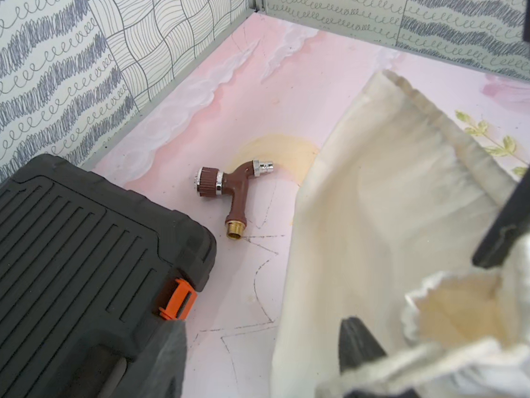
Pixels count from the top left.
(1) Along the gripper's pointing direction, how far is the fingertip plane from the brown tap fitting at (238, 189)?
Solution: 11.9 inches
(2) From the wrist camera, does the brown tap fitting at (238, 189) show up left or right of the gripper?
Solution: Left
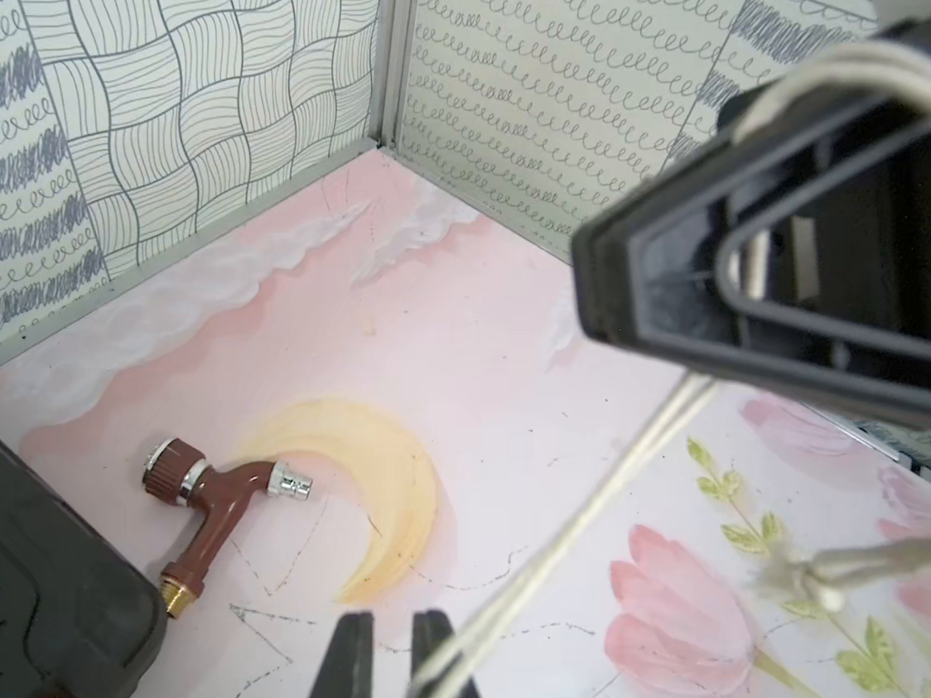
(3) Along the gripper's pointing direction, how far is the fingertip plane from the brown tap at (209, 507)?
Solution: 8.6 inches
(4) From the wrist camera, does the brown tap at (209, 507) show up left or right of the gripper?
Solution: Left
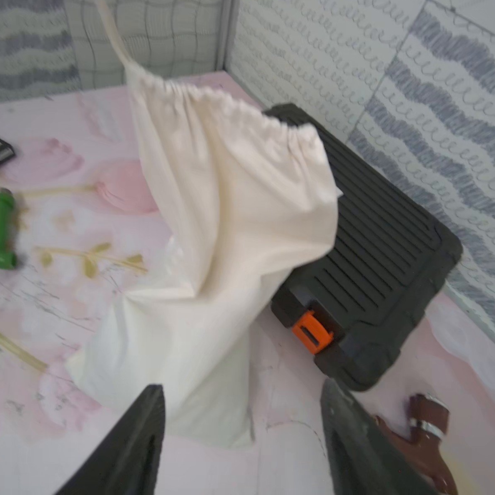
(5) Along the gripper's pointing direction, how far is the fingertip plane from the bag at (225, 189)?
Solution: 4.3 inches
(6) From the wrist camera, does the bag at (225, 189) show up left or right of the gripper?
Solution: Left
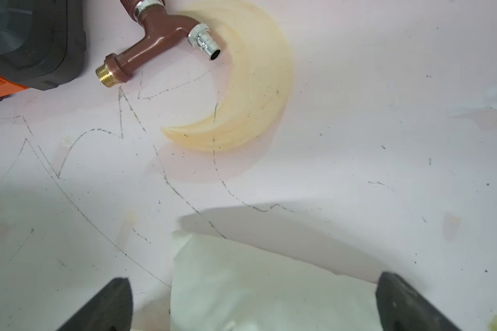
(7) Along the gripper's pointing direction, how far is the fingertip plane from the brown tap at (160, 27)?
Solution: 8.4 inches
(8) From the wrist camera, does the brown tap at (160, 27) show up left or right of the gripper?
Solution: Left
